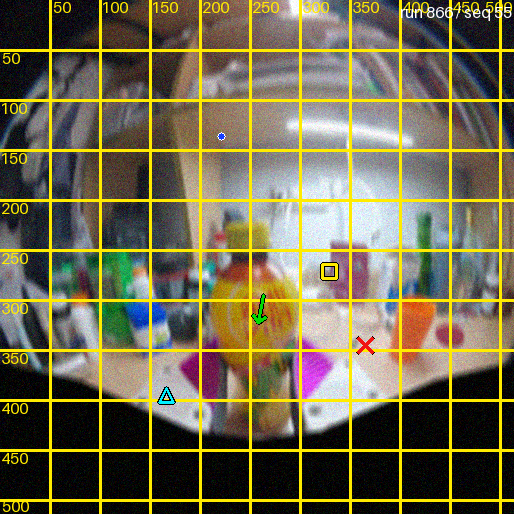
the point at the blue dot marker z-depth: 18.8 in
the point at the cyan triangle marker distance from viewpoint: 2.6 in
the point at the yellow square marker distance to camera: 21.0 in
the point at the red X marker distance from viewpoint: 11.6 in
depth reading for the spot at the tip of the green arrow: 3.6 in
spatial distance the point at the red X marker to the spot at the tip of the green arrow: 12.1 in
